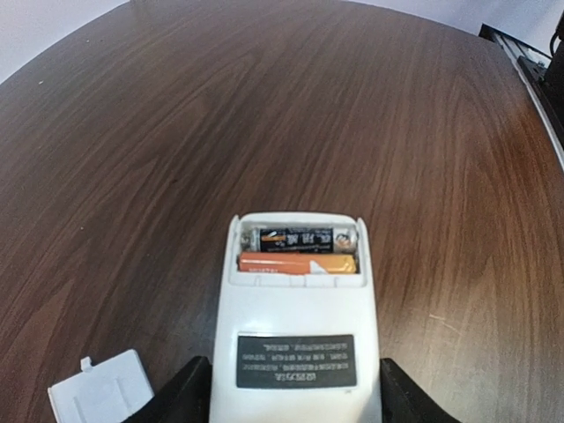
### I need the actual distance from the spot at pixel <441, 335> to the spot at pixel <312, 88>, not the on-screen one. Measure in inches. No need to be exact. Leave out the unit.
7

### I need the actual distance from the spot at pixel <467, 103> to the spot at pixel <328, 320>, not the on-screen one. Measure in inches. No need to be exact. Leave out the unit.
8

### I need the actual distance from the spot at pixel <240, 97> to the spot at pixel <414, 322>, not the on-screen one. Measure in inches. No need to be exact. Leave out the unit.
7

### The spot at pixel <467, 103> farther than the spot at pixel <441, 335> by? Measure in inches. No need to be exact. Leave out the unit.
4

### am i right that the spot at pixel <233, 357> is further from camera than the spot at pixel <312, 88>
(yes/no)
no

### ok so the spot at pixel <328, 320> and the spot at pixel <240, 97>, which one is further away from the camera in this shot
spot at pixel <240, 97>

